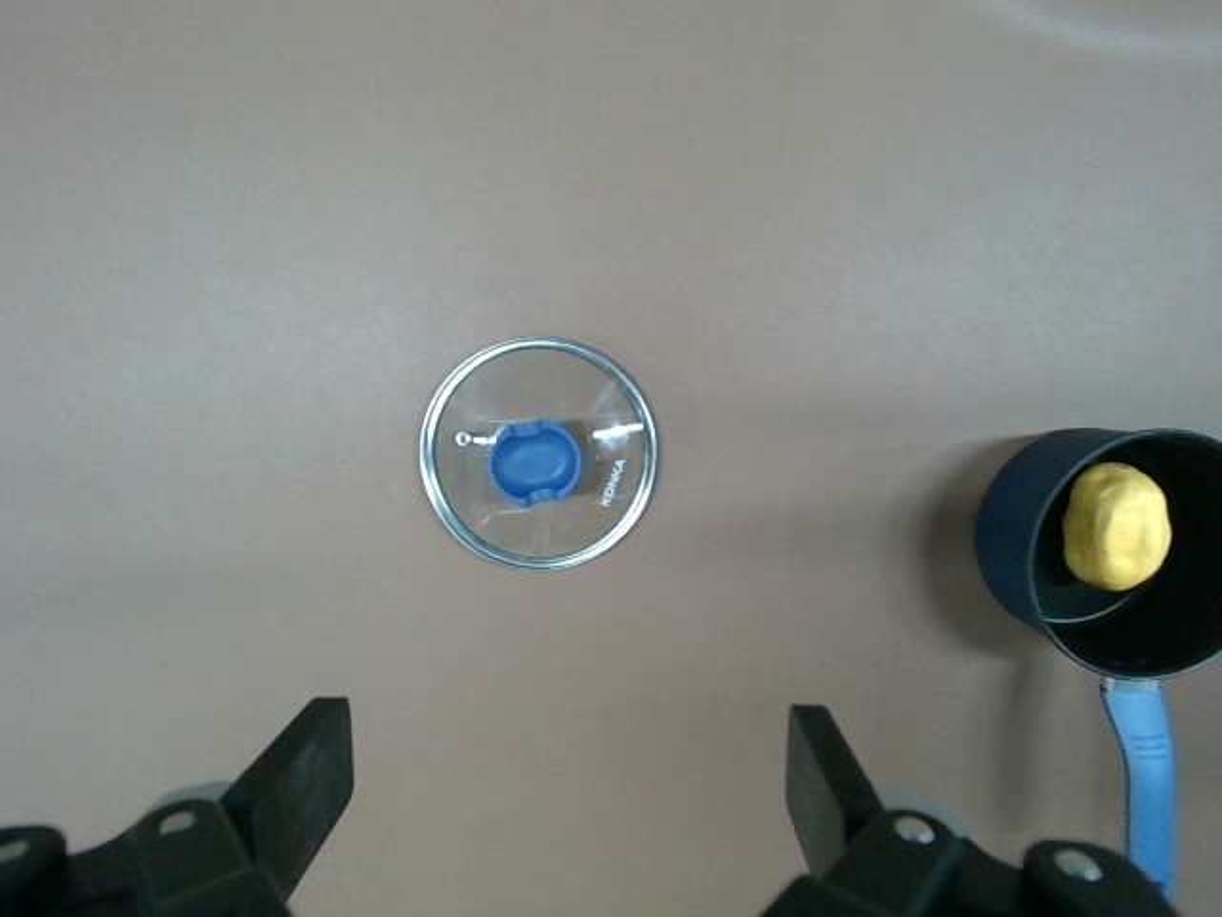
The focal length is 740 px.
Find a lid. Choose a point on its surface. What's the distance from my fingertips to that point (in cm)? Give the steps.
Where the fingertips would meet: at (570, 746), depth ~ 16.4 cm
Lid: at (539, 457), depth ~ 48.8 cm
Forward = object depth - fingertip depth = 48.8 - 16.4 = 32.4 cm
Right of the fingertips ~ -4.1 cm
Down from the fingertips ~ -6.8 cm
Distance = sqrt(forward**2 + right**2 + down**2) = sqrt(32.4**2 + (-4.1)**2 + (-6.8)**2) = 33.4 cm
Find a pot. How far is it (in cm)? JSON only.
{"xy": [1024, 535], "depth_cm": 50.1}
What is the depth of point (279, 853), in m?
0.120
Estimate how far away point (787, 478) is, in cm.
56.1
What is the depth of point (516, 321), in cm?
54.1
